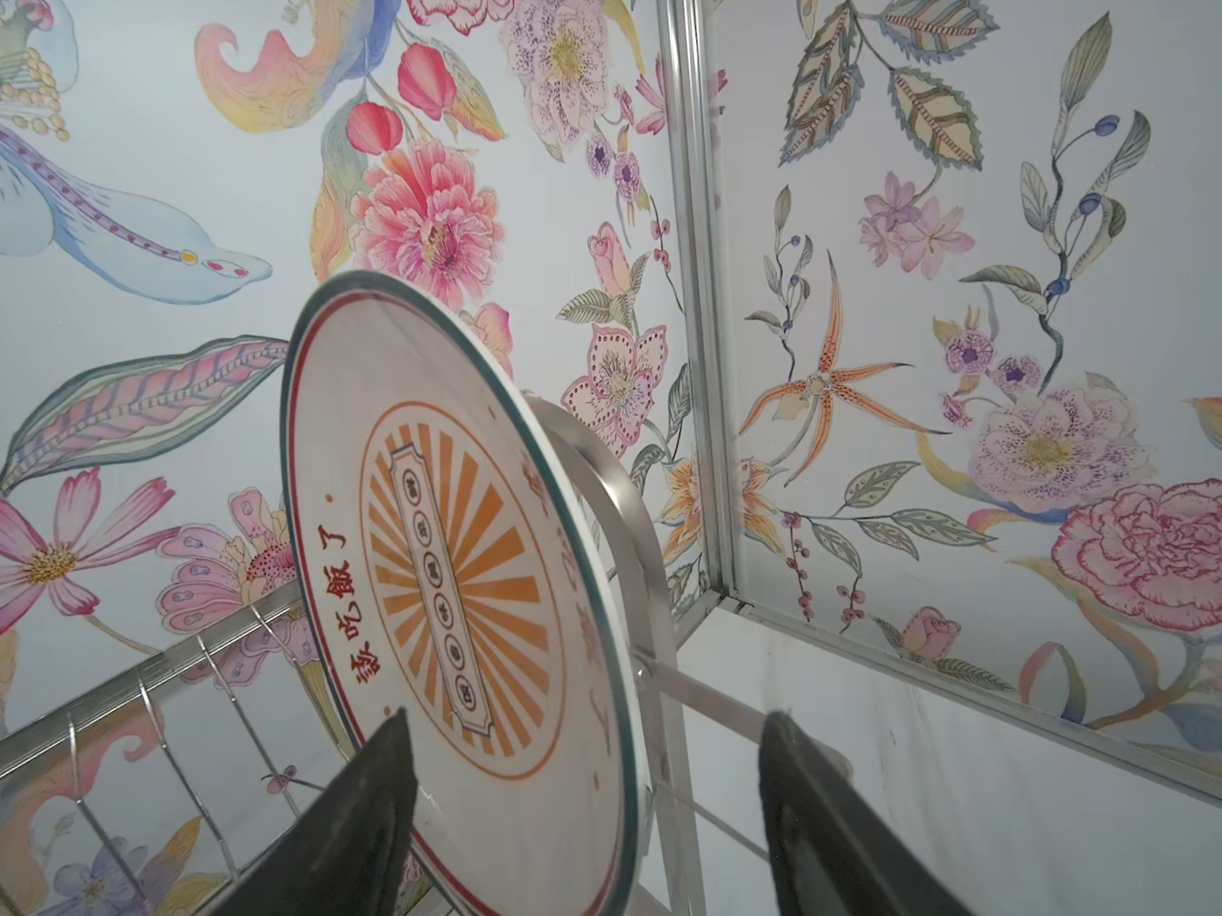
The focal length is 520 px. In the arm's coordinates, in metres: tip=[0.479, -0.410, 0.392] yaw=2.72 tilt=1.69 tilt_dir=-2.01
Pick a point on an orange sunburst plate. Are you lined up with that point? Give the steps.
Orange sunburst plate: pixel (464, 577)
Spot straight below the gripper: (614, 907)
Offset right in the picture ≈ -0.039 m
Offset up in the picture ≈ 0.076 m
Picture right, in the arm's axes = (cos(yaw), sin(yaw)) = (cos(2.72), sin(2.72)) = (-0.912, 0.409)
Picture up, in the arm's axes = (-sin(yaw), cos(yaw)) = (-0.409, -0.912)
Move = offset right × picture right + offset up × picture up = -0.039 × (-0.912, 0.409) + 0.076 × (-0.409, -0.912) = (0.004, -0.085) m
Target = tip + move = (0.479, -0.410) + (0.004, -0.085) = (0.483, -0.495) m
Distance to move = √(0.004² + (-0.085)²) = 0.085 m
Lined up (within 0.02 m)? 0.085 ≥ 0.02, so no
